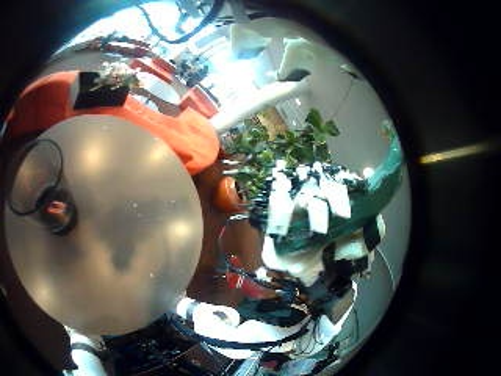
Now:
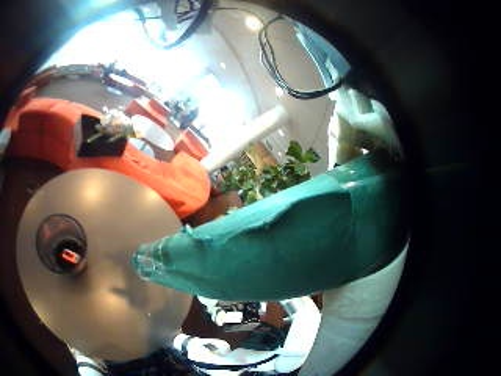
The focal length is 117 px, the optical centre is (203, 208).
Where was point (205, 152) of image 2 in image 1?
[214, 111]
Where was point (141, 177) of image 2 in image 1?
[144, 126]
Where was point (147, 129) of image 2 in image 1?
[151, 85]
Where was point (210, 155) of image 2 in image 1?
[219, 115]
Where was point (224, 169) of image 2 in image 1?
[234, 131]
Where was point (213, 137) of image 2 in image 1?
[223, 97]
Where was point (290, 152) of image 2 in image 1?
[309, 119]
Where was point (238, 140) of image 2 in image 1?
[251, 102]
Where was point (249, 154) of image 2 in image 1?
[262, 119]
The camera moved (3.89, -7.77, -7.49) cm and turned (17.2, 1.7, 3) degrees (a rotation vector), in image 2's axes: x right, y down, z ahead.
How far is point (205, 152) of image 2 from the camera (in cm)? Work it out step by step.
Same point in image 1: (214, 111)
Lens distortion: too large to triangulate
Estimated depth ≈ 349.7 cm
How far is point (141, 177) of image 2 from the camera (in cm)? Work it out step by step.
Same point in image 1: (144, 126)
Lens distortion: too large to triangulate
Estimated depth ≈ 86.8 cm
